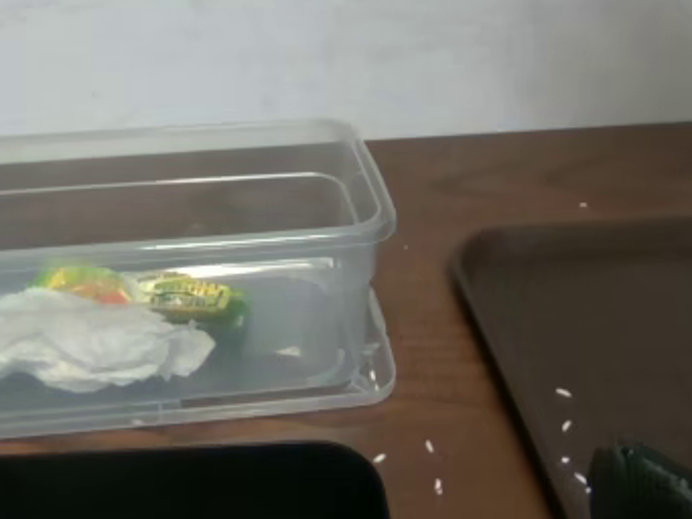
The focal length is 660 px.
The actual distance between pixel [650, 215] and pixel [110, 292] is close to 15.3 inches.
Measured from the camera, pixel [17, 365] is 11.9 inches away.
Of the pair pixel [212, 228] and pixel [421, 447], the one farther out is pixel [212, 228].
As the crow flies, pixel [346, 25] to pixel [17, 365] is 15.1 inches.
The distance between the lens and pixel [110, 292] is 11.8 inches.
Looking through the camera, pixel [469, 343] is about 14.8 inches away.
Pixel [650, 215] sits 19.6 inches from the camera.
